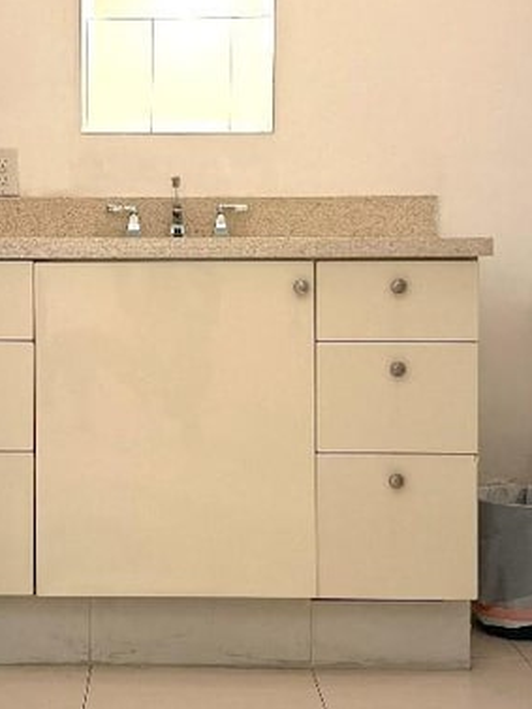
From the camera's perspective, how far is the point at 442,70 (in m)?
3.31

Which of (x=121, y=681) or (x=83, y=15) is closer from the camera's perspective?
(x=121, y=681)

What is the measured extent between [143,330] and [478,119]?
44.7 inches

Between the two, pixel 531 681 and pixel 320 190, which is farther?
pixel 320 190

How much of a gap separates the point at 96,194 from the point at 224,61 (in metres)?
0.46

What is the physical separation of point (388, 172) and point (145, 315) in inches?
36.1

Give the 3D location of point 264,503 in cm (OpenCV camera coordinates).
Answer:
(-1, 30, 273)

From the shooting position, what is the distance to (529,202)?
3.36 m

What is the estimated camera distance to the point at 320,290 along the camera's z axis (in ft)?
8.85

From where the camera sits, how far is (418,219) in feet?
10.8

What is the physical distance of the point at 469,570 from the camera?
277 cm

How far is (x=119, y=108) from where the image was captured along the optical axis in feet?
10.6

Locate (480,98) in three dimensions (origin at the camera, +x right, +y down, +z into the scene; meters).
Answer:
(0.53, -0.64, 3.32)

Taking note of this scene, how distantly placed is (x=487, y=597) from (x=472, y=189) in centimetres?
100

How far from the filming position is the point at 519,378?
3397 mm

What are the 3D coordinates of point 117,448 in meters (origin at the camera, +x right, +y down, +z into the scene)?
(-0.30, 0.19, 2.70)

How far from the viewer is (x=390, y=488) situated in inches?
108

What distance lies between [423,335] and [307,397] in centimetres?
27

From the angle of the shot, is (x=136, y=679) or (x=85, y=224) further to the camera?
(x=85, y=224)

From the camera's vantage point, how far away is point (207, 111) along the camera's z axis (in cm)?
326

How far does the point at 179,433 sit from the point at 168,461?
0.06m
